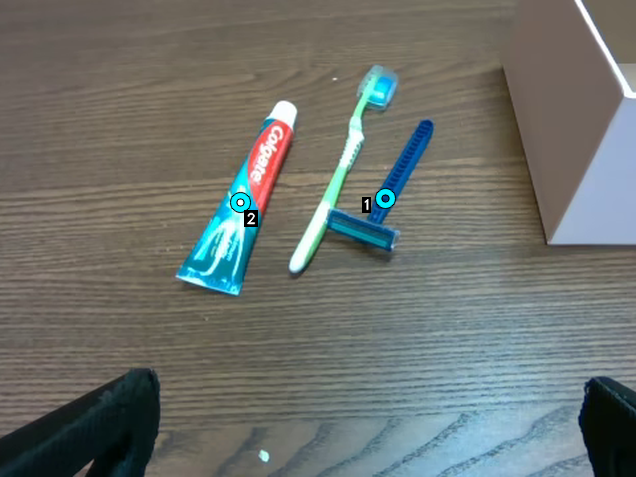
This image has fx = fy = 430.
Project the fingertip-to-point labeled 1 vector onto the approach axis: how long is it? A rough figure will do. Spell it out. One hundred seventy-eight millimetres
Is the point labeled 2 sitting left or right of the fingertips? Left
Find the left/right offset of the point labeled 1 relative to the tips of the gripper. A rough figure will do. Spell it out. Six millimetres right
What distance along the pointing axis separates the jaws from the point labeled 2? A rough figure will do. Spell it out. One hundred sixty-seven millimetres
